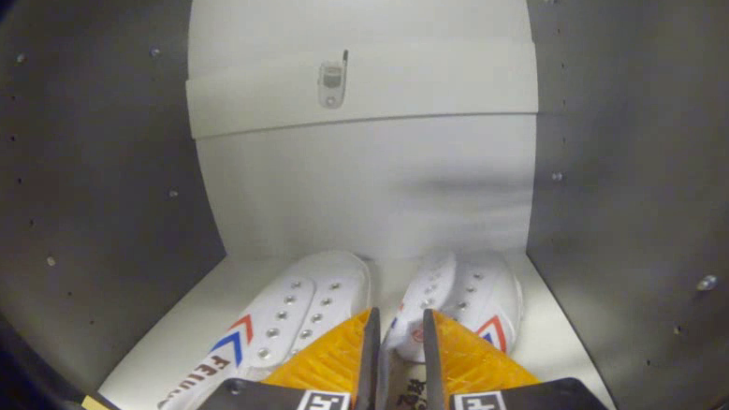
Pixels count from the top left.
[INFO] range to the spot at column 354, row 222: 30 centimetres
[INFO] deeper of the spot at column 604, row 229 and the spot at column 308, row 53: the spot at column 308, row 53
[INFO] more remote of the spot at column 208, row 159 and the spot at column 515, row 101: the spot at column 208, row 159
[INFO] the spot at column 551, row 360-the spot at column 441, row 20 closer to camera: the spot at column 551, row 360
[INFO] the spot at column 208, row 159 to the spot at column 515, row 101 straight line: 31 centimetres
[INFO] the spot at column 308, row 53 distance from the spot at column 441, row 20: 12 centimetres
